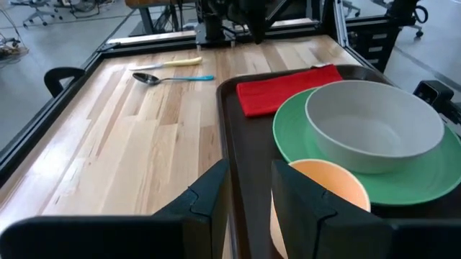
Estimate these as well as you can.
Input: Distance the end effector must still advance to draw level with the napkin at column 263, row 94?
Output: 40 cm
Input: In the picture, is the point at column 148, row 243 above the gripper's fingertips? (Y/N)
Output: N
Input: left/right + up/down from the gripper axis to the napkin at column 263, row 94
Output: 6 cm right and 4 cm down
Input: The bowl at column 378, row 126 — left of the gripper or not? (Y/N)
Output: N
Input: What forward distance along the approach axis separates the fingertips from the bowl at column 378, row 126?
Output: 26 cm
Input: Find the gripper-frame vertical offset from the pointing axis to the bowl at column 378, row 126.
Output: 7 cm down
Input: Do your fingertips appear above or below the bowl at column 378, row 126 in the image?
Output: below
